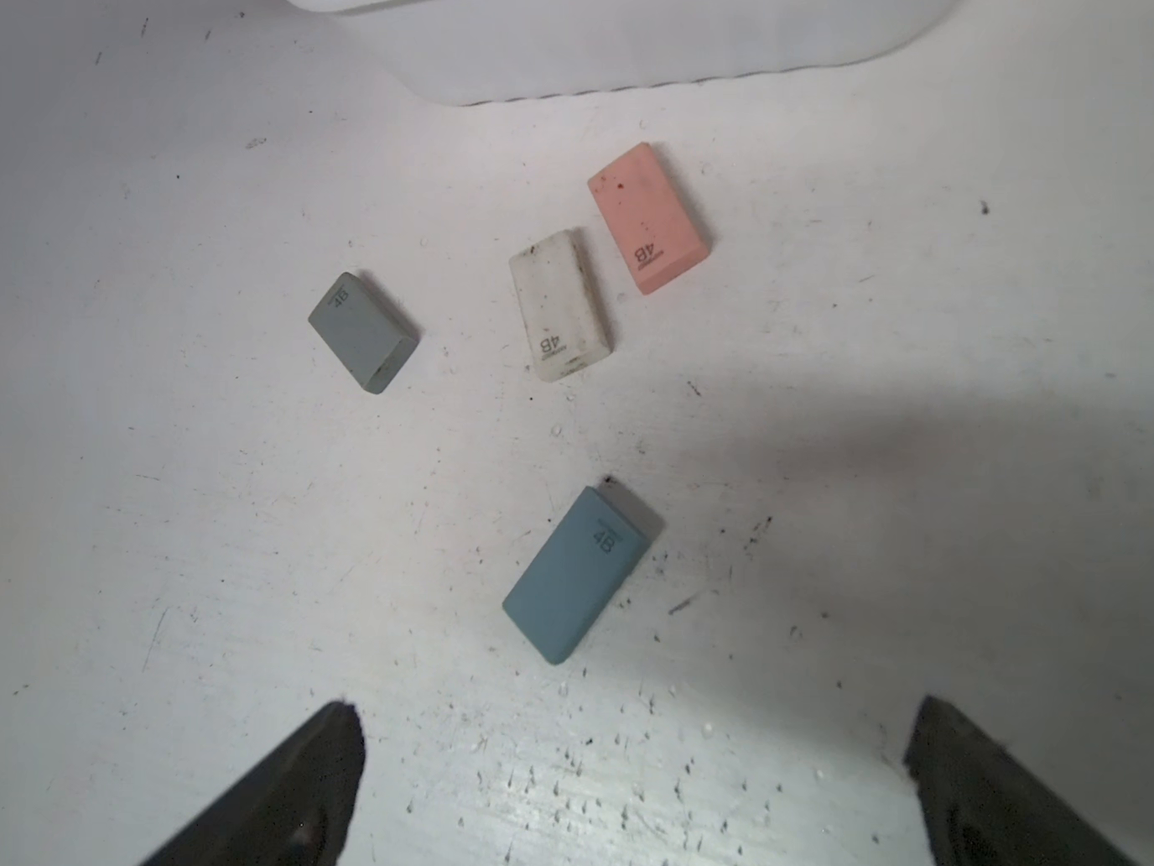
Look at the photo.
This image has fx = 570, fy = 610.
1. Let's figure out how wide the blue eraser at x=581, y=566 is. Use mm. Answer in a sentence.
That'd be about 26 mm.
2. Estimate the distance that separates the blue eraser at x=581, y=566 and the dark grey eraser at x=369, y=336. Use mm. Tell me briefly.
About 120 mm apart.
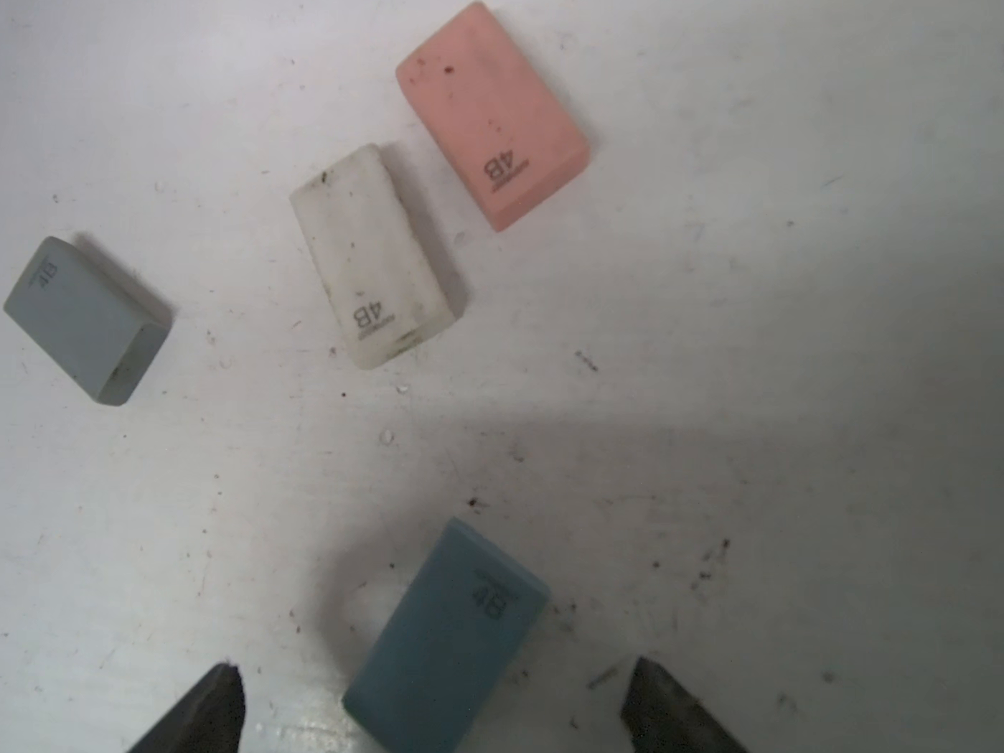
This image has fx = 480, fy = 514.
3. Estimate the distance that separates the pink eraser at x=509, y=138 and the blue eraser at x=465, y=613. Use mm. Tell me briefly.
About 95 mm apart.
